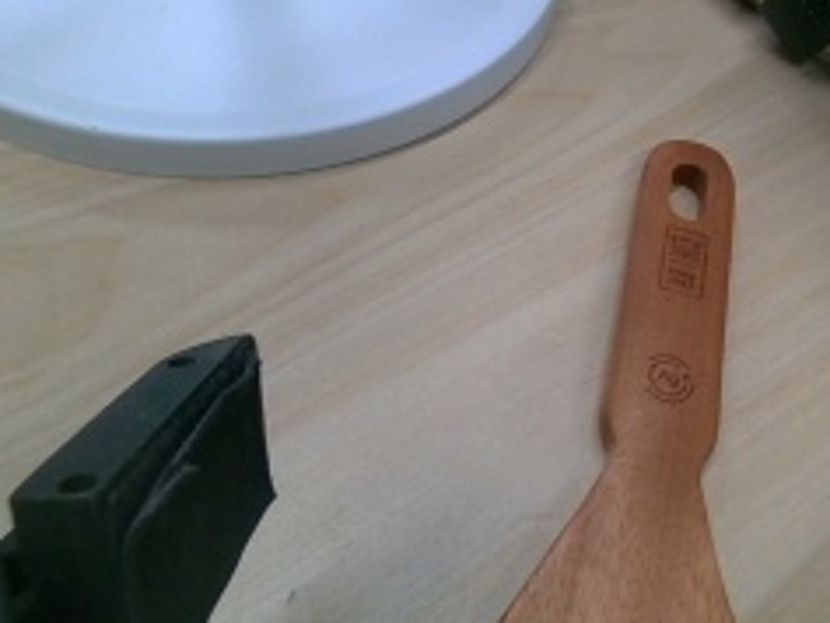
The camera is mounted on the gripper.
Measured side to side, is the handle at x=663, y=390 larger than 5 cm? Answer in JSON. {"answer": false}
